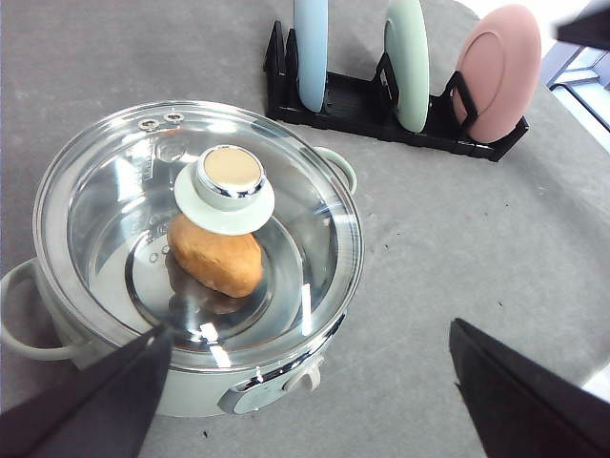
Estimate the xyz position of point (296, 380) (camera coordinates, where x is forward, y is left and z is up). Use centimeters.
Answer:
(32.9, 1.6, -11.5)

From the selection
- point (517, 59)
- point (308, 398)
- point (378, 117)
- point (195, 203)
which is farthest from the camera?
point (378, 117)

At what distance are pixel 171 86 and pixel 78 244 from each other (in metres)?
0.352

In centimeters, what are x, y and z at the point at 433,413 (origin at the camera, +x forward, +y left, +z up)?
(45.7, -12.2, -19.5)

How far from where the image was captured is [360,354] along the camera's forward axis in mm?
468

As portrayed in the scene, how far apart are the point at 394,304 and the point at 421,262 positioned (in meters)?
0.083

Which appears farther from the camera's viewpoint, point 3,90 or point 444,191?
point 444,191

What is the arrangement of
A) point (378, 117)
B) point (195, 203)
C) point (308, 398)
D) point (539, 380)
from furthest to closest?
point (378, 117)
point (308, 398)
point (195, 203)
point (539, 380)

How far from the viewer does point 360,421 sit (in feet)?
1.405

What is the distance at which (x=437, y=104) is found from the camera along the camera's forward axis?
0.771 metres

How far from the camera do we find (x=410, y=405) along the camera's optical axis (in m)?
0.455

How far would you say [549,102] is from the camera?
37.61 inches

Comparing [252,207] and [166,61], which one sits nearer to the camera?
[252,207]

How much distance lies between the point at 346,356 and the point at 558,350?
299mm

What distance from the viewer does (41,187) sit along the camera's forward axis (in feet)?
0.987

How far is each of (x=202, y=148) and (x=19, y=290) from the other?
0.209m

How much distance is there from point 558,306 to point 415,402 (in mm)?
287

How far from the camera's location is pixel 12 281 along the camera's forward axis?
0.285 metres

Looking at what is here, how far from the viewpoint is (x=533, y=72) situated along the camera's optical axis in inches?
23.15

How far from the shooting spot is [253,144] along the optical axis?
0.412 meters

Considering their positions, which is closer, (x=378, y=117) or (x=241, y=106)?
(x=241, y=106)

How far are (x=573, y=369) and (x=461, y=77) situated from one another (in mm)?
466

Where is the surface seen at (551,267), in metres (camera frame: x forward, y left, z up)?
(0.650, -0.349, -0.059)
